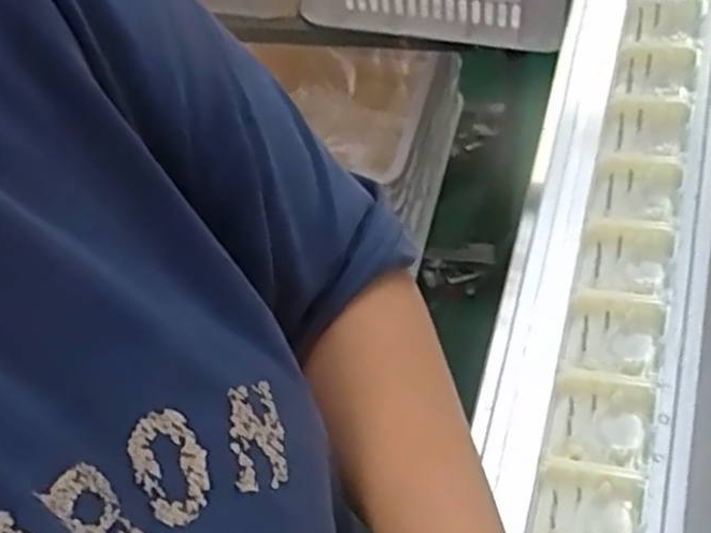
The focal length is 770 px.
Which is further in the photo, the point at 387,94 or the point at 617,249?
the point at 387,94

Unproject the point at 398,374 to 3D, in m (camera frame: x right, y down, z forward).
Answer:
(0.019, 0.048, 0.333)

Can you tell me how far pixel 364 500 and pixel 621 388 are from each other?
0.476 ft

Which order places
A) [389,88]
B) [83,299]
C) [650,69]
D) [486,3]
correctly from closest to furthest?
[83,299], [650,69], [486,3], [389,88]

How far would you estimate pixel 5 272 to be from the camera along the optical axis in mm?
193

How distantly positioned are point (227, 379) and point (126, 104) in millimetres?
82

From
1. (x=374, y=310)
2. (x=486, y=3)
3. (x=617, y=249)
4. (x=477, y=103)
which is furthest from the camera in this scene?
(x=477, y=103)

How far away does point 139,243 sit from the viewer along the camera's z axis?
224 millimetres

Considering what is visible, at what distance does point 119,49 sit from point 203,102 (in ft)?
0.098

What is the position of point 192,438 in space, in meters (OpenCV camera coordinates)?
(-0.046, 0.050, 0.221)

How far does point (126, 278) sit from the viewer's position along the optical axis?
0.703ft

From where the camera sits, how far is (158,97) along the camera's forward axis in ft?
0.763

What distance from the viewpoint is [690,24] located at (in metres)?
0.533

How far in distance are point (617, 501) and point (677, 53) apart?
0.317 metres

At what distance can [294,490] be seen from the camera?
249 millimetres

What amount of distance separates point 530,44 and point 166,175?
2.876 feet

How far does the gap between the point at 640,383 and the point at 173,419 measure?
9.72 inches

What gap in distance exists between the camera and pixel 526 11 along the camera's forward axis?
0.984 m

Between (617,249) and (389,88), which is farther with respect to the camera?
(389,88)

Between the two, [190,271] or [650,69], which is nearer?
[190,271]

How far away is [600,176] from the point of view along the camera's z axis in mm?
476

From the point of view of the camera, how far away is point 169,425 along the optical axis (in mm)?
217

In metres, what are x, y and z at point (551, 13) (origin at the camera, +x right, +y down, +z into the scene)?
(0.238, -0.301, 0.956)
